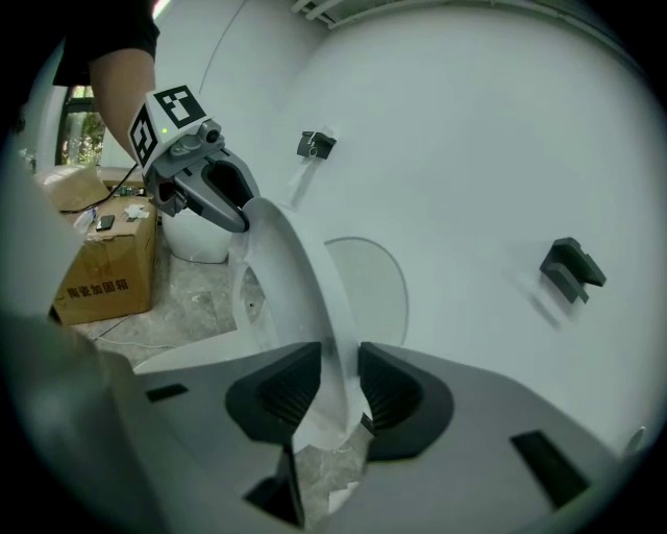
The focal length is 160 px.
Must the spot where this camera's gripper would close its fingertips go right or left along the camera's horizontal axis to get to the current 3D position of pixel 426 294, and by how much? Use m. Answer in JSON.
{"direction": "right", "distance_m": 0.306}

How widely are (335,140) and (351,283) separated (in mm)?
789

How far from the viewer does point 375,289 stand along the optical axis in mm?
280

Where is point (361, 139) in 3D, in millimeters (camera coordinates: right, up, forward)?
(111, 581, 609)

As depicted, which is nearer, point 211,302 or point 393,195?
point 393,195

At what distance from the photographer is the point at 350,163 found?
0.65 m

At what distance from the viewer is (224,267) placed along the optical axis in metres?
1.17

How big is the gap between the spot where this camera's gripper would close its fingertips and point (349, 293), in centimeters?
20.3

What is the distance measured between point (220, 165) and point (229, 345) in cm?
47.5

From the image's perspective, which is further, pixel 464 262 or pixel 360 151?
pixel 360 151

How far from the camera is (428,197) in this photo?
46.3cm

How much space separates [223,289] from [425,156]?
139.6cm

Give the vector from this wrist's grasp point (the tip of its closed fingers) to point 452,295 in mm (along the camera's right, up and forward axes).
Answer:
(371, -45, 318)

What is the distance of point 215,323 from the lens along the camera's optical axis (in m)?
0.77

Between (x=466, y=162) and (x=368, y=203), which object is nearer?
(x=466, y=162)

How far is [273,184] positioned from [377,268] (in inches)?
47.28

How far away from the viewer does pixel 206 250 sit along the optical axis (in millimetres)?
1047

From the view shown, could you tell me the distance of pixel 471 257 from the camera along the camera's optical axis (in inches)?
15.28

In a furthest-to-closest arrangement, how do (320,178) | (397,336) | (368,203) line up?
(320,178) → (368,203) → (397,336)

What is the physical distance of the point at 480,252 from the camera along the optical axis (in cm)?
37.0

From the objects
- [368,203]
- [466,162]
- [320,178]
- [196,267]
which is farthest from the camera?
[196,267]

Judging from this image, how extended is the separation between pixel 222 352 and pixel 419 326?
0.64m

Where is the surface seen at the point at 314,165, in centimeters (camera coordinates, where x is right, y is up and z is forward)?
(-13.1, 56.5, 80.1)

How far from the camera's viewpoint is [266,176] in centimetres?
120.6

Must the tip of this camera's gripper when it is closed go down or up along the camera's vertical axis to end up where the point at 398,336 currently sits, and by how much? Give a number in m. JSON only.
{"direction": "down", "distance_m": 0.070}

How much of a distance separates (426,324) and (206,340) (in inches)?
27.93

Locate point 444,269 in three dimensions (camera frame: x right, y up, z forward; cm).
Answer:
(34.1, -1.6, 44.2)
